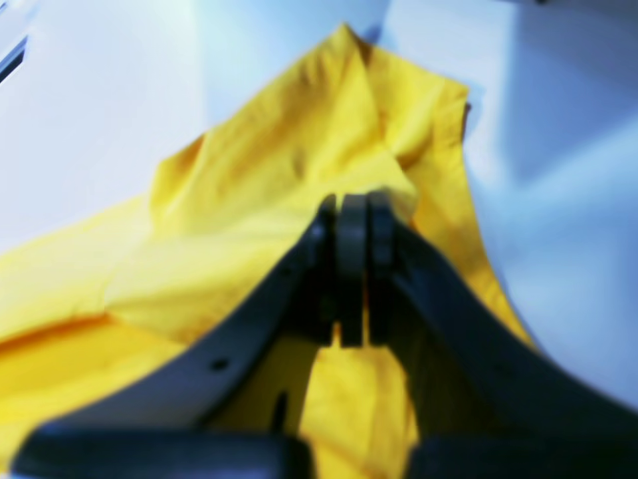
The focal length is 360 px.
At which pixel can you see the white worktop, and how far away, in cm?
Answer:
<566, 233>, 18.3 cm
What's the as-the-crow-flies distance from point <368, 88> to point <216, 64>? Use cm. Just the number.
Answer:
16.7
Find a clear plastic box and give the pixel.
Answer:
Not in the image
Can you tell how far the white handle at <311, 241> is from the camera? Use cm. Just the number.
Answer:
Not in this picture
